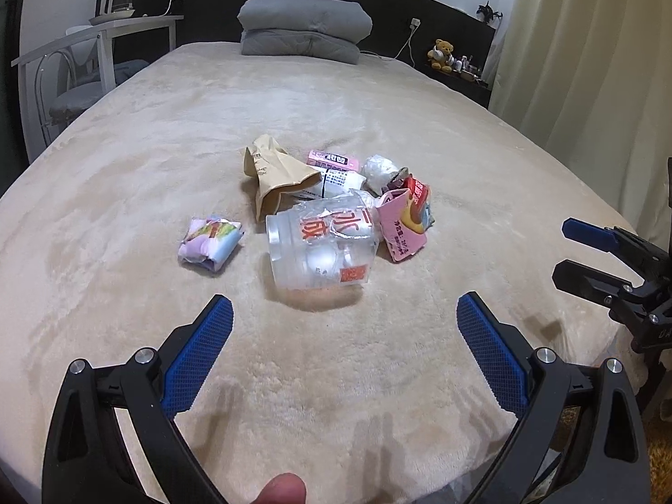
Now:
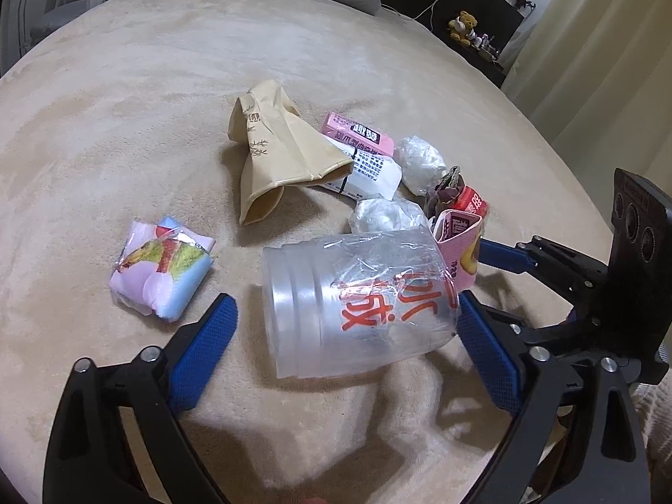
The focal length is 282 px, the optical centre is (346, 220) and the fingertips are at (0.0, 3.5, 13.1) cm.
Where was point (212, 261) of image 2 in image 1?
[241, 235]
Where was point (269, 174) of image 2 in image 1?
[269, 183]
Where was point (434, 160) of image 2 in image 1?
[389, 168]
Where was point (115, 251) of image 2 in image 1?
[180, 237]
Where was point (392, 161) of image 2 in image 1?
[356, 173]
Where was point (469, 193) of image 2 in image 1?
[411, 181]
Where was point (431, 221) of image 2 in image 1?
[377, 199]
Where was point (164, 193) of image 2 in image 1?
[208, 207]
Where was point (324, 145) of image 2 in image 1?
[301, 166]
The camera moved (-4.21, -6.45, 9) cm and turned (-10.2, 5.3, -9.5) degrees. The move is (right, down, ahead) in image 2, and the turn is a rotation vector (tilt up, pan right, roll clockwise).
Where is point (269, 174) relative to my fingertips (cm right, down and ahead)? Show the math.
Match in image 1: (269, 183)
Lens distortion: small
Corrected for the turn = (269, 183) rotated by (10.2, -5.3, 9.5) degrees = (248, 113)
Disparity in y = 113 - 174 = -61 px
Pixels from centre = 113 - 220 = -107 px
Depth = (focal length × move down - pixels from centre × move ahead) / disparity = (282 × (-6.45) - (-107) × 9) / (-61) = (-1818.9 - (-963)) / (-61) = -855.9 / (-61) = 14.0 cm
Right of the camera ≈ -4.0 cm
Down from the camera ≈ -2.4 cm
From the fingertips = (right, down, depth) - fingertips = (-4.0, -2.4, 14.0) - (0.0, 3.5, 13.1) = (-4.0, -5.9, 0.9) cm
Between the fingers? no
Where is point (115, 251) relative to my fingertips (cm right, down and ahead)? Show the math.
Match in image 1: (180, 237)
Lens distortion: too large to triangulate
Estimated depth ≈ 11.2 cm
Right of the camera ≈ -12.4 cm
Down from the camera ≈ 1.7 cm
From the fingertips = (right, down, depth) - fingertips = (-12.4, 1.7, 11.2) - (0.0, 3.5, 13.1) = (-12.4, -1.8, -1.9) cm
Between the fingers? no
